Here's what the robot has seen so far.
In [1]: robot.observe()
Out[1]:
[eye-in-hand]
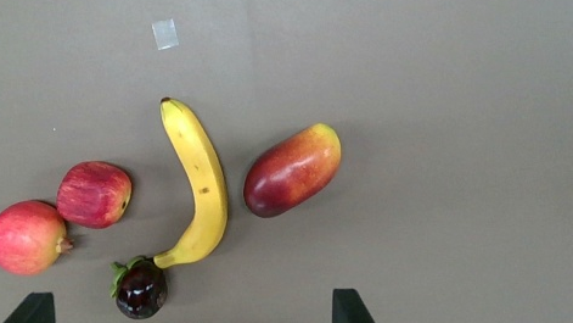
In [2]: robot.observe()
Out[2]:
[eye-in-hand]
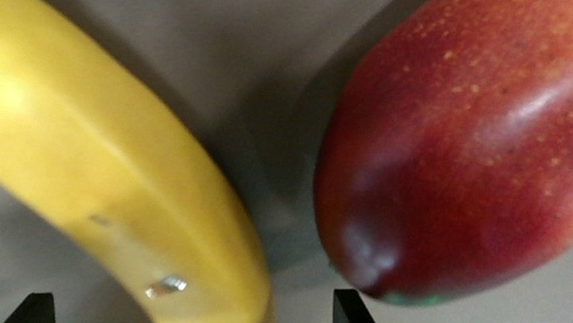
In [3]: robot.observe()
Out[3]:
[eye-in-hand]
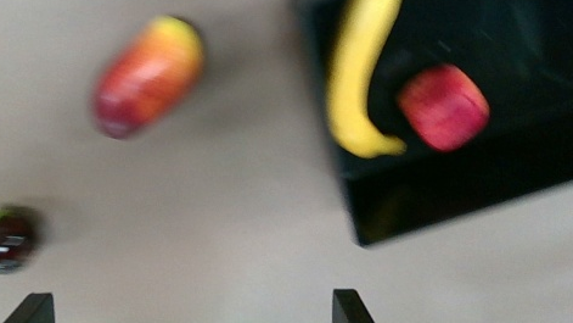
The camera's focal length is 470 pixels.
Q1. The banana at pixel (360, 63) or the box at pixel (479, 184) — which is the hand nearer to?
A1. the banana

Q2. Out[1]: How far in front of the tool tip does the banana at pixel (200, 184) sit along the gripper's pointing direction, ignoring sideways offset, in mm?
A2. 339 millimetres

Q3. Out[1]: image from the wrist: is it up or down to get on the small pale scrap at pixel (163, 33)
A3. up

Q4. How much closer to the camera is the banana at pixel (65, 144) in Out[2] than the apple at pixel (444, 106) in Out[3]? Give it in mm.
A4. 343 millimetres

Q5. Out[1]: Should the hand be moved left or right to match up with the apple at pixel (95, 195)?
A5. left

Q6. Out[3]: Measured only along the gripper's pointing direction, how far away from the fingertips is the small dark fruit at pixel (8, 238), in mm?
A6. 283 millimetres

